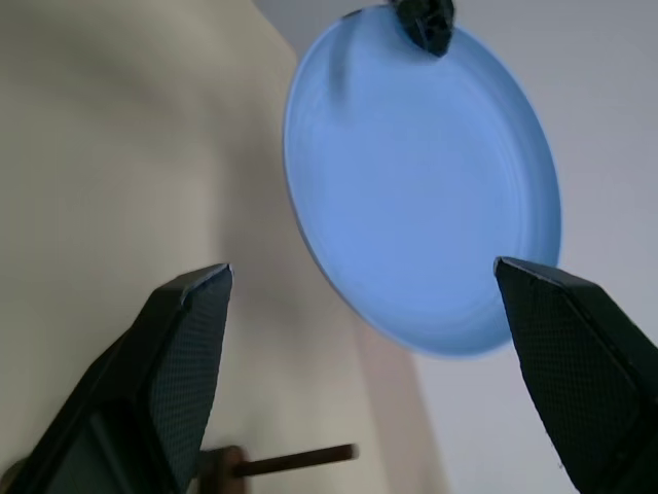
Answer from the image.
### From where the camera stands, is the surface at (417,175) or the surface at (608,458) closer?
The surface at (608,458)

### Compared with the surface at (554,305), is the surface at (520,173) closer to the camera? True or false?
False

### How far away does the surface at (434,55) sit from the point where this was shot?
9.9 inches

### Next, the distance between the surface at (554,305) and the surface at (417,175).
6.2 inches

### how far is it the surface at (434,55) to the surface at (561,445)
9.3 inches

